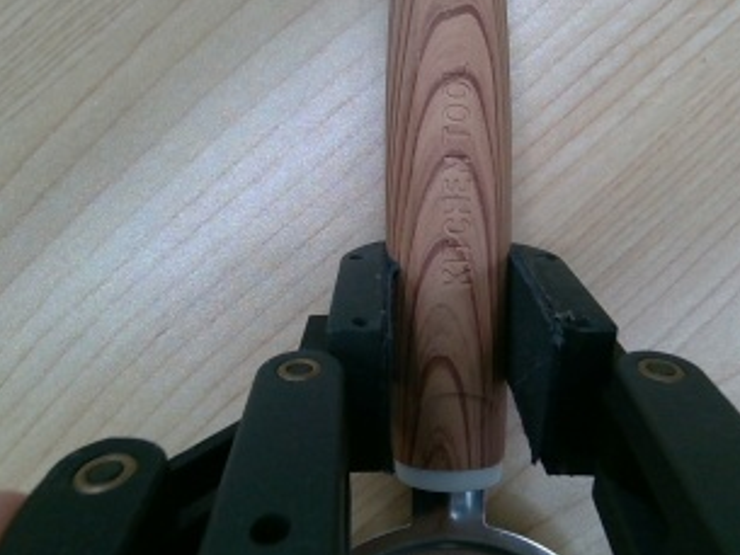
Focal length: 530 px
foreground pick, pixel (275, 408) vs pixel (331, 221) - pixel (275, 408)
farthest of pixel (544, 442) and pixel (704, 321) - pixel (704, 321)
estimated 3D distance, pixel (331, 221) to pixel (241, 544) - 73 millimeters
